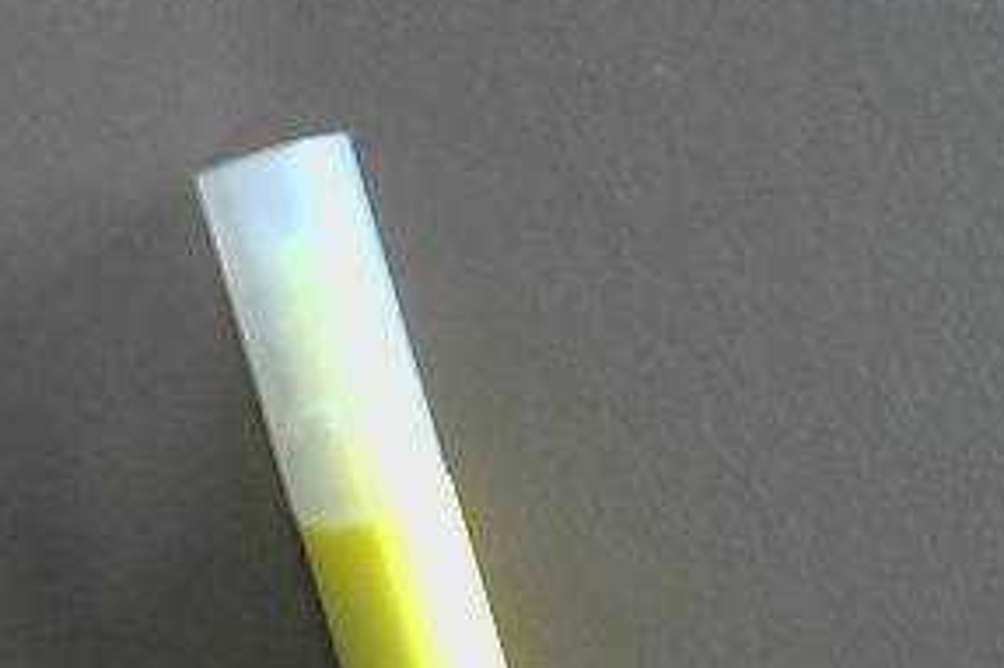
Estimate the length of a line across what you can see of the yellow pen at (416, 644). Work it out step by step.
Physical span: about 1.5 cm
Edges: (342, 667), (493, 622)
Span in the image = sqrt((493 - 342)^2 + (667 - 622)^2) = 158 px
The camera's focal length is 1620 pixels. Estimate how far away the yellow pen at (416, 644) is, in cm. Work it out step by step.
Depth = focal length * physical span / span in the image = 1620 * 1.5 / 158 = 15.4 cm
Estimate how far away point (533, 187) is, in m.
0.163
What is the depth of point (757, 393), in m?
0.163
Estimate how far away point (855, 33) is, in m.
0.163
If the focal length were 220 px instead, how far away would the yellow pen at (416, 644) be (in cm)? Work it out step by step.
Depth = focal length * physical span / span in the image = 220 * 1.5 / 158 = 2.1 cm
